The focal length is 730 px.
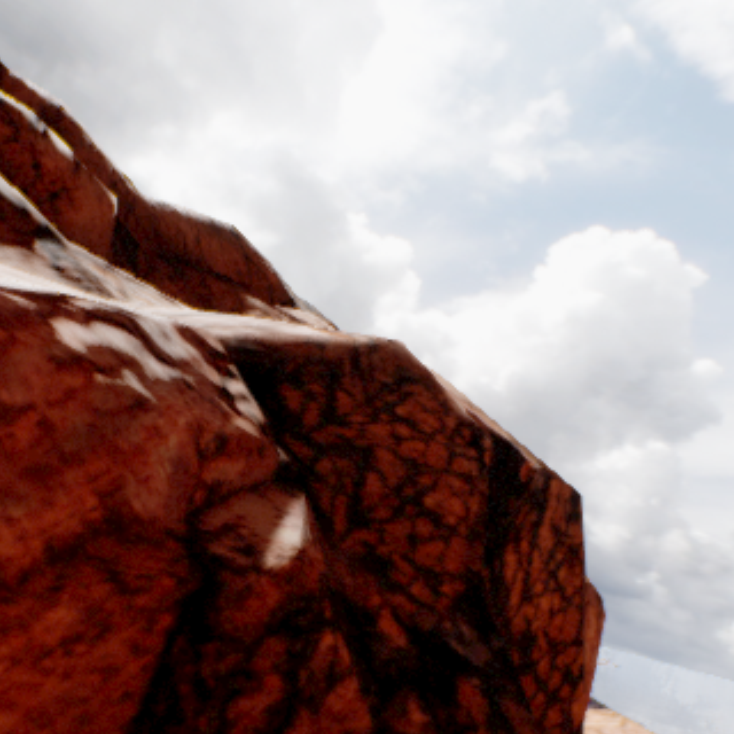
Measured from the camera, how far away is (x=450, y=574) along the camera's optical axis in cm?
791

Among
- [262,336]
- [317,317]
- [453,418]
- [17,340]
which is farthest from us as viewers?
[317,317]

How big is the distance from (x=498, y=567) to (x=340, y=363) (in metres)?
3.64

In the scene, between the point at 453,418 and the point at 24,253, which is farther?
the point at 24,253

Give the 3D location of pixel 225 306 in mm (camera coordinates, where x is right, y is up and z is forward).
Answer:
(-4423, 1798, 22711)

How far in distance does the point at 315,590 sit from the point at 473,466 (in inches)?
145

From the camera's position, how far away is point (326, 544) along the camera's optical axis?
7.11 meters

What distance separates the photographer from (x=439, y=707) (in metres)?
6.70

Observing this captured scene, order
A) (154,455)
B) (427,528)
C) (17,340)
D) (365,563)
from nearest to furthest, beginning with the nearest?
(17,340)
(154,455)
(365,563)
(427,528)

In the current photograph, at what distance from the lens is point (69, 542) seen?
487cm

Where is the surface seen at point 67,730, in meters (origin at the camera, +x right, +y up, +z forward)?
(-2.04, -2.49, 4.52)

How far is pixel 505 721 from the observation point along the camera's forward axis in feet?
23.6

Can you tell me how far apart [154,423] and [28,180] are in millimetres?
13340

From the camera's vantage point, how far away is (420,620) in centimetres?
721

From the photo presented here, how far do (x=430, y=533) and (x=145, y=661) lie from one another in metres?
3.89

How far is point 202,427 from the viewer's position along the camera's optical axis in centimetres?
614

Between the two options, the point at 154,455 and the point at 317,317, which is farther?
the point at 317,317

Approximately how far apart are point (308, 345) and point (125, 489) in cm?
426

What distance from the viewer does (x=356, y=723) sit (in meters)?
5.92

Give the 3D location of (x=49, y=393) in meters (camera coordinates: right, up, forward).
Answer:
(-2.14, -0.18, 4.71)

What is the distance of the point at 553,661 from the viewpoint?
36.2 ft

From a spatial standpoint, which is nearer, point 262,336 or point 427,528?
point 427,528

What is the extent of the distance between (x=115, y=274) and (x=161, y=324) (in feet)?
20.4
